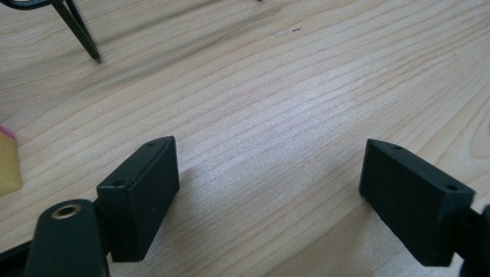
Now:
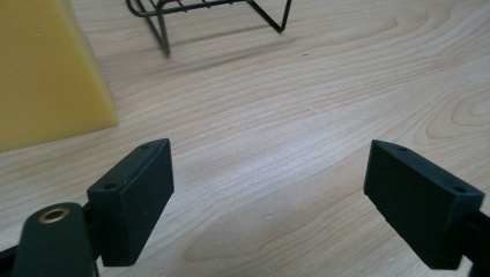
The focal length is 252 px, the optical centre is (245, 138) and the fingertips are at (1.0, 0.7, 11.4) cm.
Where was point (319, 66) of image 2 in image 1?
[318, 45]
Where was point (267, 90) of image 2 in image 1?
[245, 95]
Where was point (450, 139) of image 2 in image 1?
out of view
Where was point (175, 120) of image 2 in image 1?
[108, 166]
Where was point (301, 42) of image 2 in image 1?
[290, 10]
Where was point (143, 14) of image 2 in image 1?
[27, 5]
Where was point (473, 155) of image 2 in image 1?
out of view
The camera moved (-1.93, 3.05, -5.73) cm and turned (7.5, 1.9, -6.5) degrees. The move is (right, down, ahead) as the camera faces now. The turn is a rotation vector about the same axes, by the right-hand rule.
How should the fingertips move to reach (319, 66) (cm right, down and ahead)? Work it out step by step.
In image 1: (318, 45)
Lens distortion: small
Corrected for the turn = (318, 45) rotated by (-7.5, -1.9, 6.5) degrees = (314, 89)
Disparity in y = 89 - 66 = 23 px
Pixels from centre = 89 - 138 = -49 px
Depth = (focal length * move down - pixels from centre * move ahead) / disparity = (252 * 3.05 - (-49) * (-5.73)) / 23 = (768.6 - 280.77) / 23 = 487.83 / 23 = 21.2 cm
Right of the camera = (x - centre x) * depth / focal length = (319 - 245) * 21.2 / 252 = 6.2 cm
Down from the camera = (y - centre y) * depth / focal length = (66 - 138) * 21.2 / 252 = -6.1 cm
Offset = (right, down, depth) - fingertips = (6.2, -6.1, 21.2) - (1.0, 0.7, 11.4) = (5.2, -6.8, 9.8) cm
Between the fingers? no
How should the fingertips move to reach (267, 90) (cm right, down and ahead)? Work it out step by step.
In image 1: (245, 95)
Lens distortion: small
Corrected for the turn = (245, 95) rotated by (-7.5, -1.9, 6.5) degrees = (240, 128)
Disparity in y = 128 - 90 = 38 px
Pixels from centre = 128 - 138 = -10 px
Depth = (focal length * move down - pixels from centre * move ahead) / disparity = (252 * 3.05 - (-10) * (-5.73)) / 38 = (768.6 - 57.3) / 38 = 711.3 / 38 = 18.7 cm
Right of the camera = (x - centre x) * depth / focal length = (267 - 245) * 18.7 / 252 = 1.6 cm
Down from the camera = (y - centre y) * depth / focal length = (90 - 138) * 18.7 / 252 = -3.6 cm
Offset = (right, down, depth) - fingertips = (1.6, -3.6, 18.7) - (1.0, 0.7, 11.4) = (0.6, -4.3, 7.3) cm
Between the fingers? no
